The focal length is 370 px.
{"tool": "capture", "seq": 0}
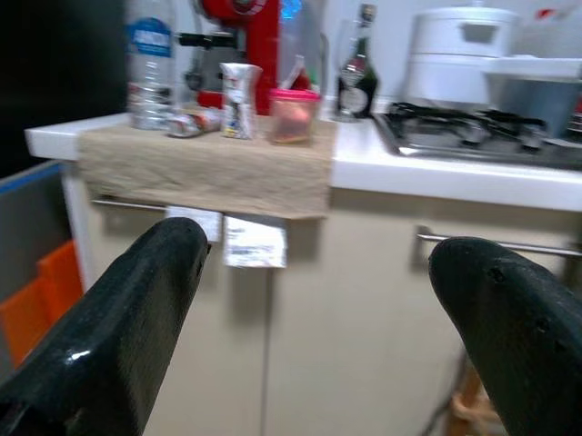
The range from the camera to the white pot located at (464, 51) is 25.3 in.
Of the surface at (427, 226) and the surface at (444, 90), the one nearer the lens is the surface at (427, 226).
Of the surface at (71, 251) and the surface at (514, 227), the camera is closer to the surface at (514, 227).
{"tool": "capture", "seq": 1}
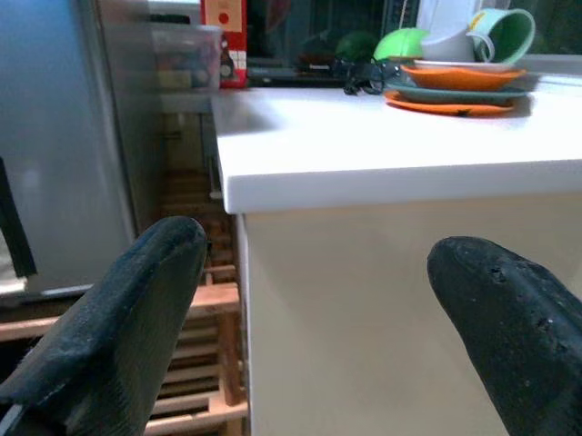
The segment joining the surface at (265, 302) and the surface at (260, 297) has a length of 0.4 in.
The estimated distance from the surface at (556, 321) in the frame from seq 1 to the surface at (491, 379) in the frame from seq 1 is 0.9 in.
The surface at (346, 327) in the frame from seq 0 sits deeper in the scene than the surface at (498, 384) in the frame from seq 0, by 17.9 in.
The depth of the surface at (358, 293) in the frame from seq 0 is 19.9 in.
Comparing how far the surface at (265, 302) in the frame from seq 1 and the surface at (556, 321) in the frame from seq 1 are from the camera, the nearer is the surface at (556, 321) in the frame from seq 1.
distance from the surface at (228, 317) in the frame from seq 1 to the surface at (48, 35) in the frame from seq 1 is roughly 12.4 in
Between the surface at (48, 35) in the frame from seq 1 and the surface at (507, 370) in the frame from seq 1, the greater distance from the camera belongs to the surface at (48, 35) in the frame from seq 1.
